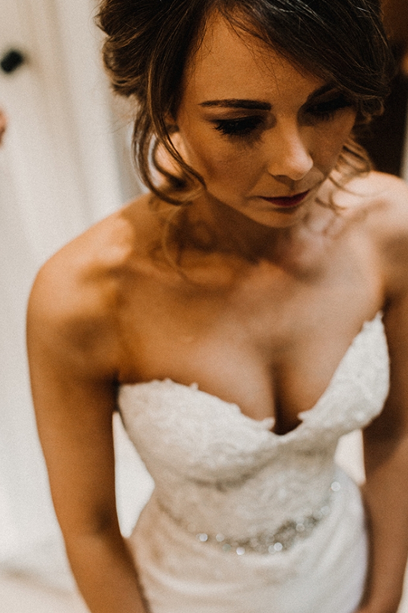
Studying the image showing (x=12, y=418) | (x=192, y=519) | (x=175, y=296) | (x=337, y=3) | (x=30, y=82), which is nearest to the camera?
(x=337, y=3)

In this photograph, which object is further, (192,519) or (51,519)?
(51,519)

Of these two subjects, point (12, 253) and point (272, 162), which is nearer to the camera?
point (272, 162)

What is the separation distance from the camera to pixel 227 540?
0.87 meters

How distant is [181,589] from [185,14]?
0.76 m

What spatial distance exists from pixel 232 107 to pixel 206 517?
0.58m

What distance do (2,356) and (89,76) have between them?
0.61 meters

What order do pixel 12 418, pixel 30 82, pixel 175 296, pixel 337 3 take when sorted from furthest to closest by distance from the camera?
pixel 12 418, pixel 30 82, pixel 175 296, pixel 337 3

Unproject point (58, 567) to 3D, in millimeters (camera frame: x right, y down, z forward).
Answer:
(-387, 698, 1642)

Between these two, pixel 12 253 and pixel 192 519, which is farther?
pixel 12 253

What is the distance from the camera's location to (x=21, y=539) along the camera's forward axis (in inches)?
65.3

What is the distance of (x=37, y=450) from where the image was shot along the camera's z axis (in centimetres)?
145

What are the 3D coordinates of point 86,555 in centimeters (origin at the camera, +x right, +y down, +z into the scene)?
(-15, 33, 81)

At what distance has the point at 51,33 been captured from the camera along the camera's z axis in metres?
1.02

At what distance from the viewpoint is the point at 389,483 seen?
95 cm

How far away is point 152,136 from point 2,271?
25.6 inches

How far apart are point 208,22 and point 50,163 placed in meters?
0.74

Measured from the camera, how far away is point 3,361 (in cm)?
130

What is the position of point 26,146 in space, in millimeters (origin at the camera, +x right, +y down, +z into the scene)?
(-326, -296, 1121)

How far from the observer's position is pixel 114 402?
0.78 m

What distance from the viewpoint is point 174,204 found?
0.69 metres

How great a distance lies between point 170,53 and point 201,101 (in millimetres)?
45

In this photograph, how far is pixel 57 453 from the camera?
743mm
